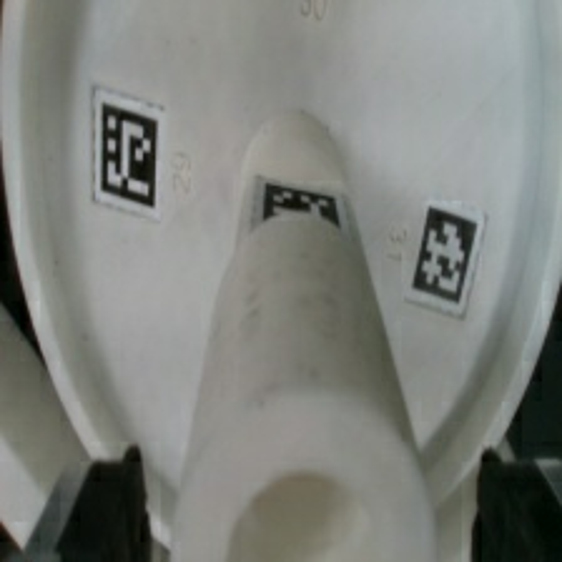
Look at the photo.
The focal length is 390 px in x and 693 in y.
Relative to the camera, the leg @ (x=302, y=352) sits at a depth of 5.9 cm.
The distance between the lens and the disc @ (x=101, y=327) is 16.8 cm.
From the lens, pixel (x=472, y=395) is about 17.3 cm away.
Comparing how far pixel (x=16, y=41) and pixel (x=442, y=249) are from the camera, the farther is pixel (x=442, y=249).
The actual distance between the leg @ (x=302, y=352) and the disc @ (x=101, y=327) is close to 13.5 cm.
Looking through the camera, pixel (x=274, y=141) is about 14.4 cm away.
